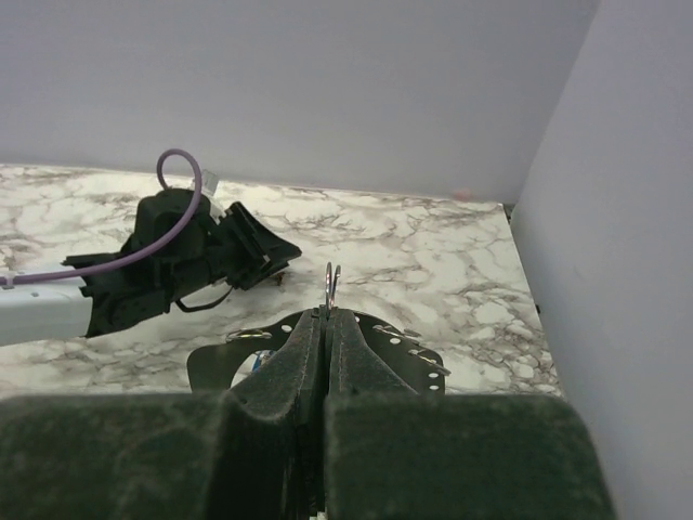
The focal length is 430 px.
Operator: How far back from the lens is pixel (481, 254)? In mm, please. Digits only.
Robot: 718
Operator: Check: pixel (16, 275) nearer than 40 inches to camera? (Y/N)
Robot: Y
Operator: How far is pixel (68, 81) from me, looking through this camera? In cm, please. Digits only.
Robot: 69.9
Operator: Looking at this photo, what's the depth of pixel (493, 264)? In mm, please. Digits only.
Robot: 701
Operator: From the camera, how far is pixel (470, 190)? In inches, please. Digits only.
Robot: 32.2
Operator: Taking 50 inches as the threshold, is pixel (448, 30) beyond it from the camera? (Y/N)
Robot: N
